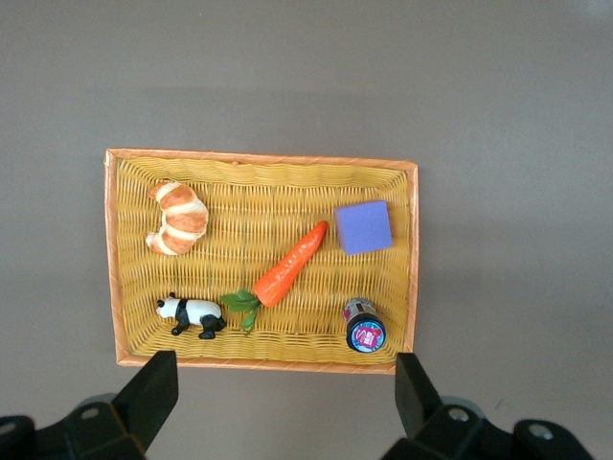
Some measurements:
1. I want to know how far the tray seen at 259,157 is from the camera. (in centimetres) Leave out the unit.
46
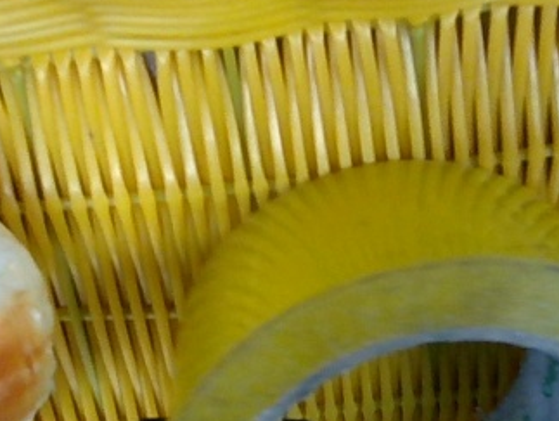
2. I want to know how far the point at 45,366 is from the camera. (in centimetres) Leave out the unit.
14
